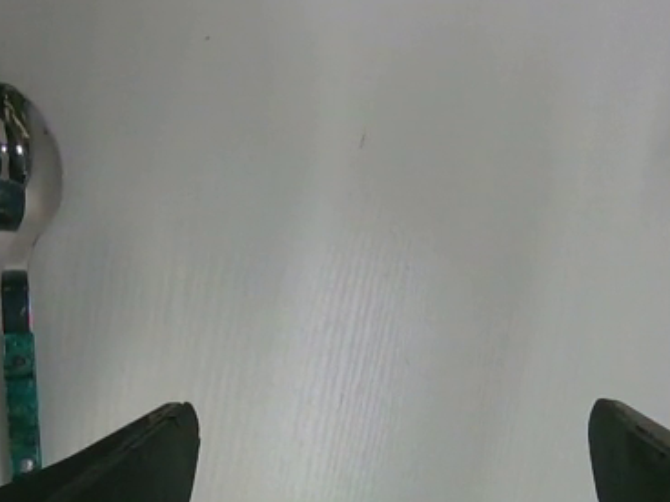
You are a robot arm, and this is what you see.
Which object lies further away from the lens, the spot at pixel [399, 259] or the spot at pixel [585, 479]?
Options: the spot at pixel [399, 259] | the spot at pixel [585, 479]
the spot at pixel [585, 479]
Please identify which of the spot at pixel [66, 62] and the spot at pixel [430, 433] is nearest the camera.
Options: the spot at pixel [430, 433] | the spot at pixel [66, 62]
the spot at pixel [66, 62]
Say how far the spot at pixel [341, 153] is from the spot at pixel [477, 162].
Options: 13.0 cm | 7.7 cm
7.7 cm
